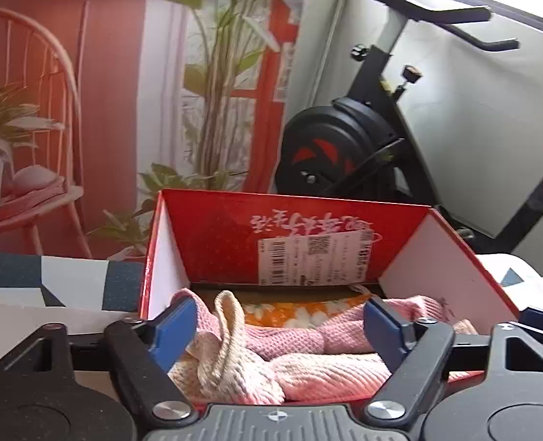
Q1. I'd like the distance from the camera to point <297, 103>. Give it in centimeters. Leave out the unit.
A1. 134.4

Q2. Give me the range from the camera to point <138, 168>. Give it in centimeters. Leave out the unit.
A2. 68.4

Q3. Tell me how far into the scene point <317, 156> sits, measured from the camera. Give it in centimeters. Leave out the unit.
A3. 115.6

